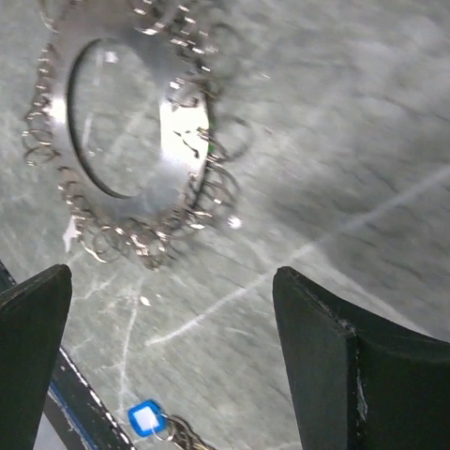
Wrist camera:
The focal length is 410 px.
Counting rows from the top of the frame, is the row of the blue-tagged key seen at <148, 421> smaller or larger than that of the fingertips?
larger
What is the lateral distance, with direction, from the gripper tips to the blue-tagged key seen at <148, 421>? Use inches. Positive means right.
-0.8
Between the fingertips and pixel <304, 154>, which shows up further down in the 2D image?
the fingertips
